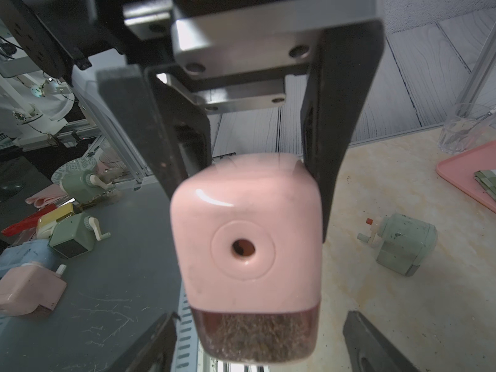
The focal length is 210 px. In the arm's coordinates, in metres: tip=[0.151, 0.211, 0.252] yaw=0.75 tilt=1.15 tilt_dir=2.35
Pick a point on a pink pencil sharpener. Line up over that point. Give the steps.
Pink pencil sharpener: at (245, 251)
Going straight down, the gripper lands at: (264, 316)
Gap right in the image ≈ -0.003 m
Gap up in the image ≈ 0.010 m
Image right, in the arm's axes = (cos(yaw), sin(yaw)) = (cos(0.75), sin(0.75)) = (0.732, 0.682)
Image up, in the arm's axes = (-sin(yaw), cos(yaw)) = (-0.682, 0.732)
Move = gap right × image right + gap up × image up = -0.003 × (0.732, 0.682) + 0.010 × (-0.682, 0.732) = (-0.009, 0.005) m
Target = tip + move = (0.151, 0.211) + (-0.009, 0.005) = (0.142, 0.216) m
Distance to move = √((-0.009)² + 0.005²) = 0.010 m
Already lined up (within 0.02 m)? 0.010 < 0.02, so yes
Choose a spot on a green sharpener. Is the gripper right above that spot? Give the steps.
Green sharpener: at (400, 247)
Going straight down, the gripper lands at: (264, 316)
Gap right in the image ≈ 0.189 m
Gap up in the image ≈ 0.123 m
Image right, in the arm's axes = (cos(yaw), sin(yaw)) = (cos(0.75), sin(0.75)) = (0.732, 0.682)
Image up, in the arm's axes = (-sin(yaw), cos(yaw)) = (-0.682, 0.732)
Move = gap right × image right + gap up × image up = 0.189 × (0.732, 0.682) + 0.123 × (-0.682, 0.732) = (0.054, 0.219) m
Target = tip + move = (0.151, 0.211) + (0.054, 0.219) = (0.205, 0.430) m
Distance to move = √(0.054² + 0.219²) = 0.226 m
Lined up (within 0.02 m)? 0.226 ≥ 0.02, so no
